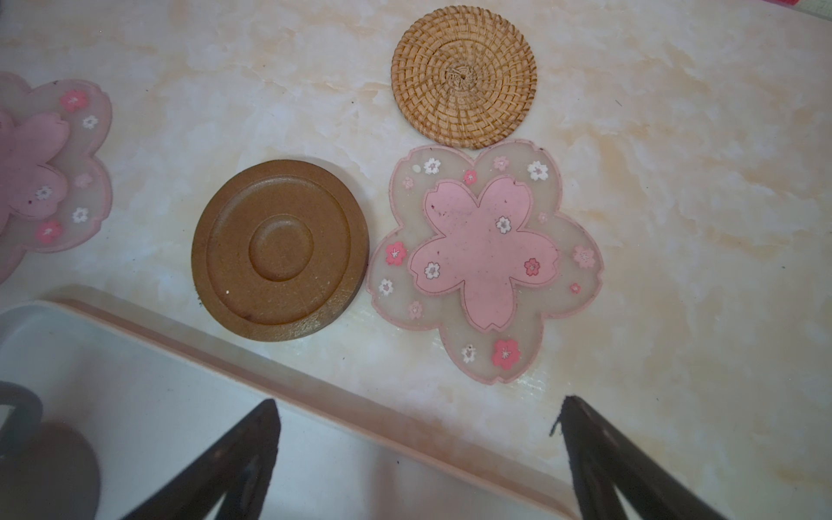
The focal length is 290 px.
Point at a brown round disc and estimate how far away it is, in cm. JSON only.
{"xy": [281, 239], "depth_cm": 19.1}
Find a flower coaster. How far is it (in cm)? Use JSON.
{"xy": [486, 264], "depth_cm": 19.5}
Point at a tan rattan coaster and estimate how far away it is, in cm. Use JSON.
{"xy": [463, 73], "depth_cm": 21.9}
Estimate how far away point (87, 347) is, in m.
0.177
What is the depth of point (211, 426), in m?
0.171
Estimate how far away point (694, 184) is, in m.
0.209
